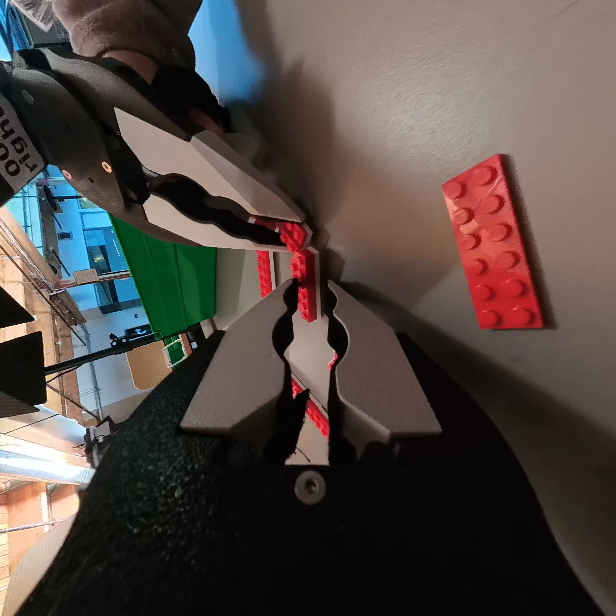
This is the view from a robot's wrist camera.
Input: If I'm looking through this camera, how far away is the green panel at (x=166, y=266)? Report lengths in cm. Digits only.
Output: 31.9
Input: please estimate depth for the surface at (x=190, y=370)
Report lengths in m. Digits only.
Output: 0.079
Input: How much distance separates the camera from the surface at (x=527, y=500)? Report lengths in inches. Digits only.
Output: 2.0
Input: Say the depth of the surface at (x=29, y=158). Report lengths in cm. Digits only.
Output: 14.9
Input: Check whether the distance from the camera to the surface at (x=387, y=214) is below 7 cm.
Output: no
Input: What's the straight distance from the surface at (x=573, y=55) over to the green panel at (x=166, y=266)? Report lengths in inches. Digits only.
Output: 13.8
